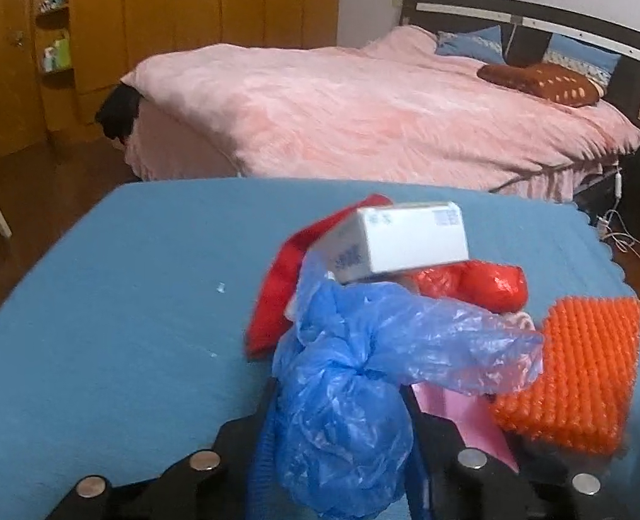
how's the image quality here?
Decently lit, but a bit soft and grainy.
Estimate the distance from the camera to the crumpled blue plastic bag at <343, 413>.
90 mm.
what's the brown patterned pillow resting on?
It's on the bed, on top of the fluffy pink cover.
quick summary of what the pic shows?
A gripper holds a blue plastic bag over a blue-covered surface with a white box and red, orange and pink items, with a pink bed behind.
